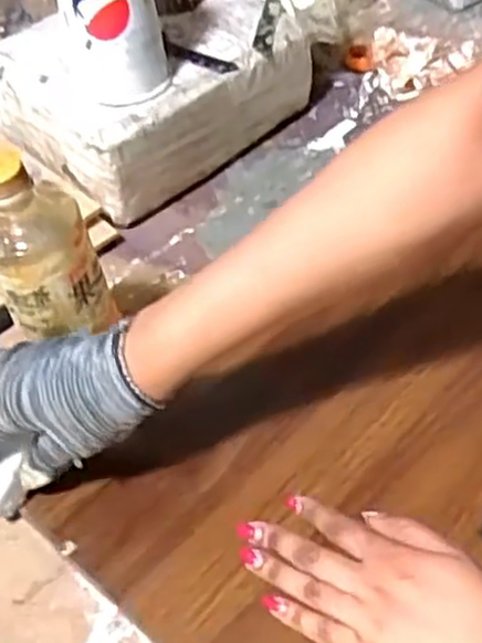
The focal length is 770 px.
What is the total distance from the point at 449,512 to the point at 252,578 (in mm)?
134

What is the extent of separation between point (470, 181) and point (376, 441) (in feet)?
0.719

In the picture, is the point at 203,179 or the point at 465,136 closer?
the point at 465,136

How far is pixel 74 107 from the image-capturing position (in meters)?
0.709

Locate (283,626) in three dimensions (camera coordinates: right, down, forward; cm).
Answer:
(2.6, 18.5, 45.4)

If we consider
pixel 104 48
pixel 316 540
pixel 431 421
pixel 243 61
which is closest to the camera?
pixel 316 540

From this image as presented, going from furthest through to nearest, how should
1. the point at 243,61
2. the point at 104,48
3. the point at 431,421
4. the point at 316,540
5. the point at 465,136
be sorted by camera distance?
the point at 243,61
the point at 104,48
the point at 431,421
the point at 316,540
the point at 465,136

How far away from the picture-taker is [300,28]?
2.641 feet

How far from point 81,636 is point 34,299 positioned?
219mm

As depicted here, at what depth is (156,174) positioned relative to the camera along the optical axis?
2.390 ft

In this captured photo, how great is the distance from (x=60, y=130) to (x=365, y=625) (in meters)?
0.514

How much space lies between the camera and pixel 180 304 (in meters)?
0.450

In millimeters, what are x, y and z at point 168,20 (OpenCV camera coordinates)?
(-67, -289, 781)

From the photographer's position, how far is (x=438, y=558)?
0.427m

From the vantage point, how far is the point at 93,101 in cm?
70.0

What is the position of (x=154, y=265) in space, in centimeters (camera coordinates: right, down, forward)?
(-7.7, -4.8, 71.6)

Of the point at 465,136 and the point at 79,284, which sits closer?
the point at 465,136

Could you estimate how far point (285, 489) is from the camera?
0.522 m

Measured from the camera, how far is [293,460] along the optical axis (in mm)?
533

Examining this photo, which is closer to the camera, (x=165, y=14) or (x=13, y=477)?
(x=13, y=477)

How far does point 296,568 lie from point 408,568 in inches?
2.85

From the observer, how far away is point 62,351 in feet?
1.591

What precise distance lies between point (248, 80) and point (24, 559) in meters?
0.473
